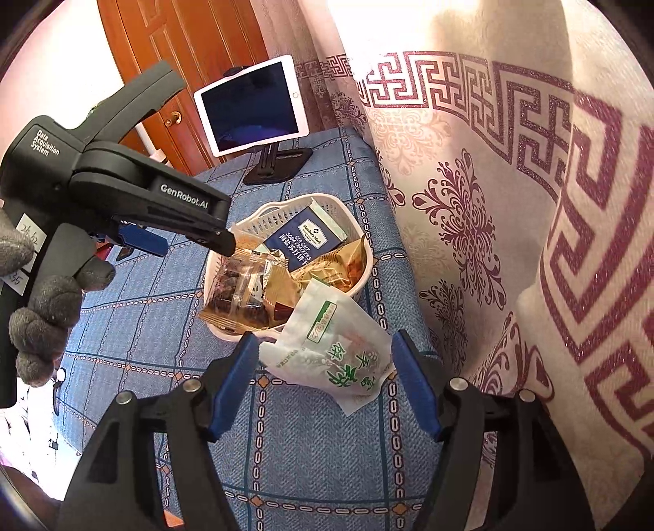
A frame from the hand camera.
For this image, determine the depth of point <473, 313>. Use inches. around 8 in
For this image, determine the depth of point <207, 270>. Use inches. around 10 in
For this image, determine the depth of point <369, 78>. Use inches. around 6 in
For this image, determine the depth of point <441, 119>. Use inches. around 6 in
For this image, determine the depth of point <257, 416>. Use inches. around 8 in
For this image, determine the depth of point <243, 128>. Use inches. around 17 in
